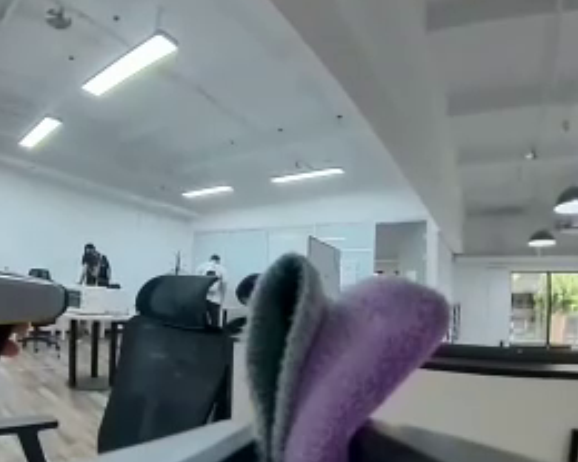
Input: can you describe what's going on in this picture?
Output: a fuzzy purple and grey piece of fabric sticks up in the foreground, with a black mesh office chair behind it. further back there are desks and a couple of people standing in a bright room with white walls. long ceiling lights are on overhead, and there's a window with greenery outside on the right.
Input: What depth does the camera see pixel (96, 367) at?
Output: 3.25 meters
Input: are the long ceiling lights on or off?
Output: switched on
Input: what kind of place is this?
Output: it looks like a bright, open office with a wood-look floor.
